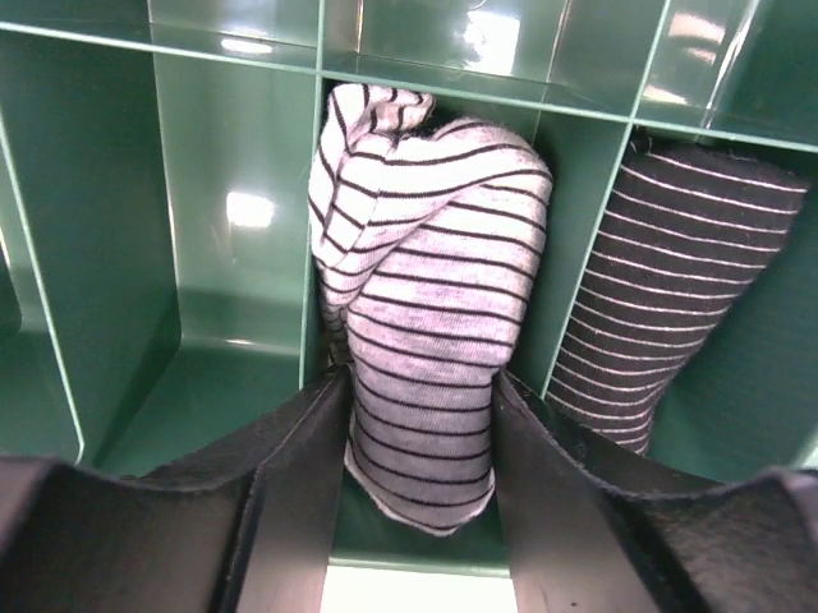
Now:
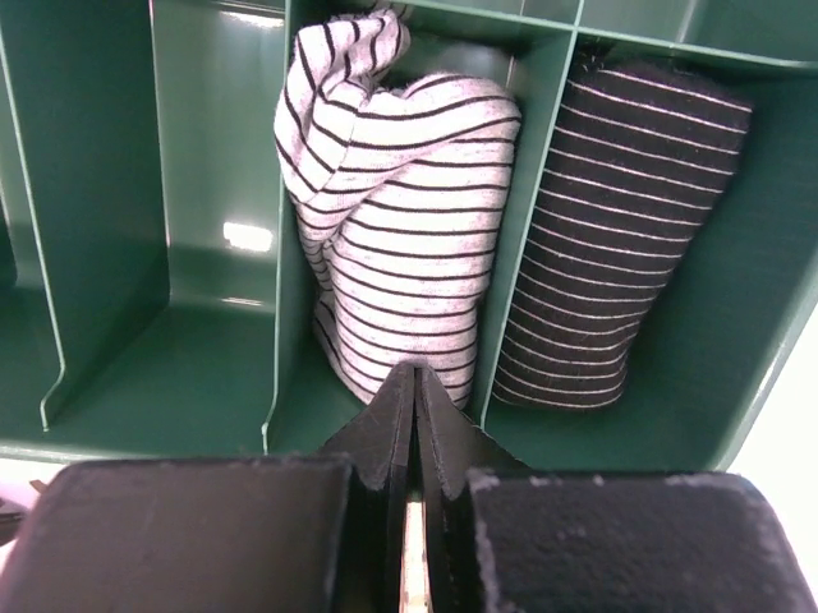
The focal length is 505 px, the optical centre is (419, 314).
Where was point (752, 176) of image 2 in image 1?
[799, 254]
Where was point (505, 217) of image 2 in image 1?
[539, 287]
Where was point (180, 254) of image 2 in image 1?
[191, 296]
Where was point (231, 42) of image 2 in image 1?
[243, 84]
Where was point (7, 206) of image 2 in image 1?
[6, 249]
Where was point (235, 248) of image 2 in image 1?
[246, 288]
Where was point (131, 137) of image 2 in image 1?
[139, 190]
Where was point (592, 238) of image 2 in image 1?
[632, 317]
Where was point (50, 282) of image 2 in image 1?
[66, 365]
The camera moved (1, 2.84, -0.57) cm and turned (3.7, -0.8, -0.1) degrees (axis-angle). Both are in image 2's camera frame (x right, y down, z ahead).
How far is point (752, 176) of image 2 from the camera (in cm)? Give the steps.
In image 1: (799, 254)
Lens distortion: small
Corrected for the turn = (799, 254) rotated by (-3.7, 0.8, 0.1) degrees = (808, 287)
Parallax in y = 287 - 176 = 111 px
Pixels from centre = 287 - 314 = -27 px
Depth = (focal length * move down - pixels from centre * move ahead) / parallax = (505 * 2.84 - (-27) * (-0.57)) / 111 = (1434.2 - 15.39) / 111 = 1418.81 / 111 = 12.8 cm
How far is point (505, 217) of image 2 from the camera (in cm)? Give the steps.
In image 1: (539, 287)
Lens distortion: small
Corrected for the turn = (539, 287) rotated by (-3.7, 0.8, 0.1) degrees = (546, 320)
Parallax in y = 320 - 217 = 103 px
Pixels from centre = 320 - 314 = 6 px
Depth = (focal length * move down - pixels from centre * move ahead) / parallax = (505 * 2.84 - 6 * (-0.57)) / 103 = (1434.2 - (-3.42)) / 103 = 1437.62 / 103 = 14.0 cm
